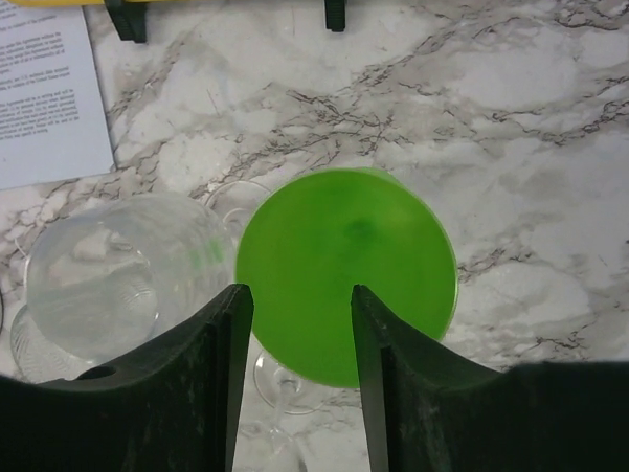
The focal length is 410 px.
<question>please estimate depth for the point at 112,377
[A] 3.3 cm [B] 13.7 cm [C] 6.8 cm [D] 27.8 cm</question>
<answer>[C] 6.8 cm</answer>
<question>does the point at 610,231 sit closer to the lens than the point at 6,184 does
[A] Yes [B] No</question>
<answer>[A] Yes</answer>
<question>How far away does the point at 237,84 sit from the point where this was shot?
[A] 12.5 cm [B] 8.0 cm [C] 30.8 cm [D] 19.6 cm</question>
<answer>[C] 30.8 cm</answer>
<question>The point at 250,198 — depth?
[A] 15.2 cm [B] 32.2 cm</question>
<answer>[B] 32.2 cm</answer>
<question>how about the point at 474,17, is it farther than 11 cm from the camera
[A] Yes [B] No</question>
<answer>[A] Yes</answer>
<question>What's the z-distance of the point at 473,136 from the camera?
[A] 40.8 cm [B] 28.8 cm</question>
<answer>[B] 28.8 cm</answer>
